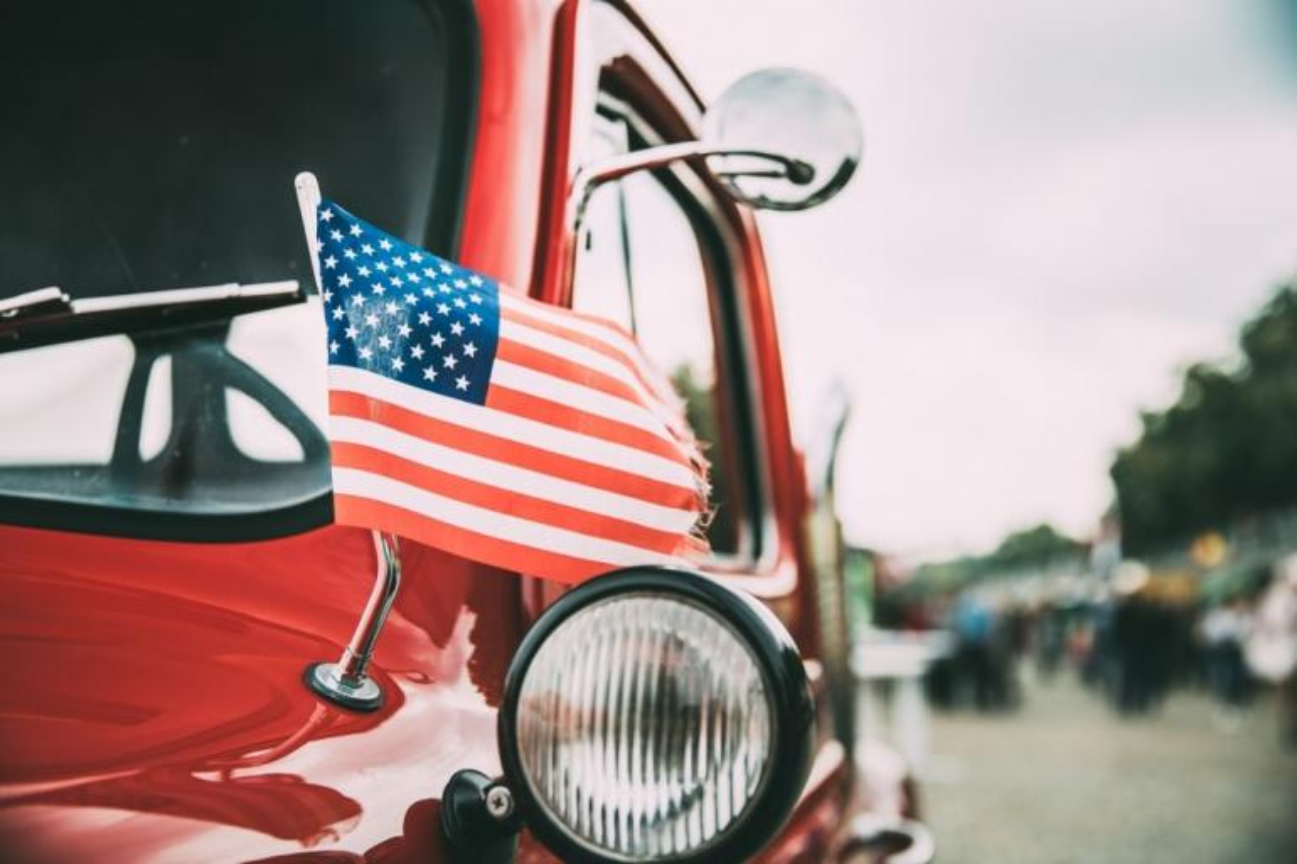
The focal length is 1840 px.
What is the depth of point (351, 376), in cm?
122.5
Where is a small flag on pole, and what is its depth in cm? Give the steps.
Position in the image: (496, 416)
Edges: (307, 231), (694, 551)
Size in the image = √((694 − 307)² + (551 − 231)²) = 502 px
Actual size ≈ 34.6 cm
Distance from the camera = focal length × actual size ÷ size in the image = 1840 × 34.6 ÷ 502 = 126.8 cm
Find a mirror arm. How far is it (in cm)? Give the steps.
Position in the image: (671, 155)
Edges: (573, 179), (809, 164)
Size in the image = √((809 − 573)² + (179 − 164)²) = 236 px
Actual size ≈ 17.3 cm
Distance from the camera = focal length × actual size ÷ size in the image = 1840 × 17.3 ÷ 236 = 134.9 cm
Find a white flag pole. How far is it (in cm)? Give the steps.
Position in the image: (384, 592)
Edges: (309, 172), (369, 708)
Size in the image = √((369 − 309)² + (708 − 172)²) = 539 px
Actual size ≈ 33.6 cm
Distance from the camera = focal length × actual size ÷ size in the image = 1840 × 33.6 ÷ 539 = 114.7 cm
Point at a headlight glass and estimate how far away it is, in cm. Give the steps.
Position in the image: (645, 728)
Edges: (625, 597), (662, 856)
Size in the image = √((662 − 625)² + (856 − 597)²) = 262 px
Actual size ≈ 15.1 cm
Distance from the camera = focal length × actual size ÷ size in the image = 1840 × 15.1 ÷ 262 = 106.0 cm
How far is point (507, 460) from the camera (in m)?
1.269
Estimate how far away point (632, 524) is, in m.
1.291
